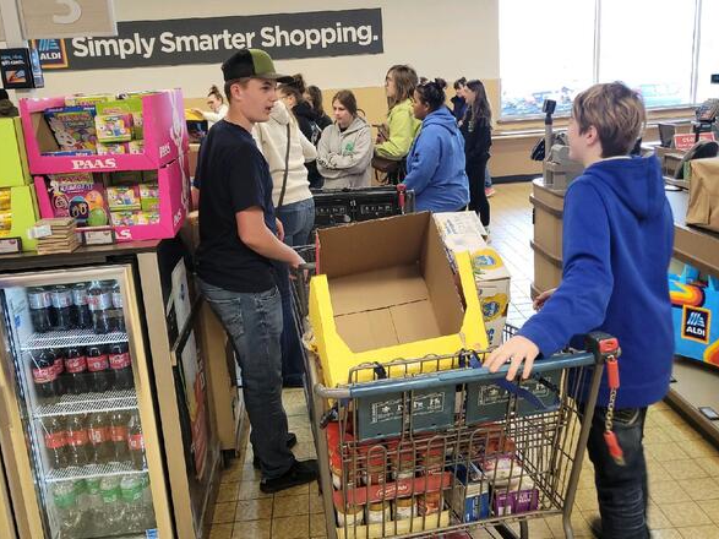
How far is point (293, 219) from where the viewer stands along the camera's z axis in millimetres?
3676

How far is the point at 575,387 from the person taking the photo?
5.92 feet

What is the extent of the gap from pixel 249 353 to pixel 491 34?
344 inches

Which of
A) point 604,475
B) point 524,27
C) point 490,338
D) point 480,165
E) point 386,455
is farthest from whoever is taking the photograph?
point 524,27

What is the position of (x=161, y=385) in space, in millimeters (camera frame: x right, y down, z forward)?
(-699, 408, 2353)

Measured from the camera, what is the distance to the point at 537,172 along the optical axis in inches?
426

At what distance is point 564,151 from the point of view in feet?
15.1

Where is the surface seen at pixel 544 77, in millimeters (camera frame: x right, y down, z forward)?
(3042, -3152, 10955)

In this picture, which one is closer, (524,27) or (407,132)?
(407,132)

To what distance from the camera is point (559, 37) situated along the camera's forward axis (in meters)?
10.9

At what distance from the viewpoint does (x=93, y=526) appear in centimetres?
266

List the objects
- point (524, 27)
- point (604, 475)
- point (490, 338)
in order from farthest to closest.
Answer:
point (524, 27) > point (490, 338) > point (604, 475)

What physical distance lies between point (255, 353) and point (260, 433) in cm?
39

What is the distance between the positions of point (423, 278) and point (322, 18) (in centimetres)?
840

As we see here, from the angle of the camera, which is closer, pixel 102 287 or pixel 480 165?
pixel 102 287

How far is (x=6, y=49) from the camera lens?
7.79 ft

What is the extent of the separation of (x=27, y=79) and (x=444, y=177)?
9.01ft

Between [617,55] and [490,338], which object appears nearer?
[490,338]

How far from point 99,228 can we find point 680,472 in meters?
2.62

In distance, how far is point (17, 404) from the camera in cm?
235

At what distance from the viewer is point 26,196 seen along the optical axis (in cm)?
224

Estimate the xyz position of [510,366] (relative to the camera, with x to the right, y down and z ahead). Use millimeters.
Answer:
(346, 224, 1532)

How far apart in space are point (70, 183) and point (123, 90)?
815 centimetres
